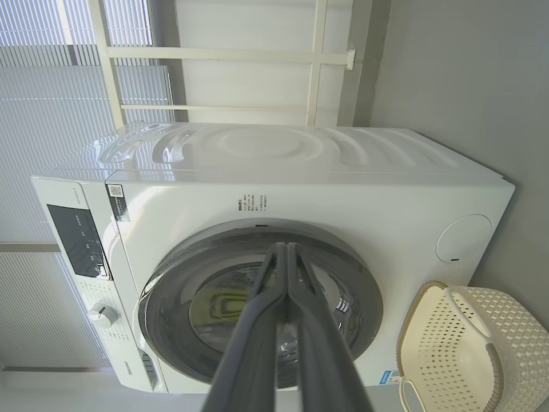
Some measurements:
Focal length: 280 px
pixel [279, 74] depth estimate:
105.0 cm.
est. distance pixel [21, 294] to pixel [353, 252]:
205.9 cm.
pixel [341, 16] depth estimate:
103.6 cm.
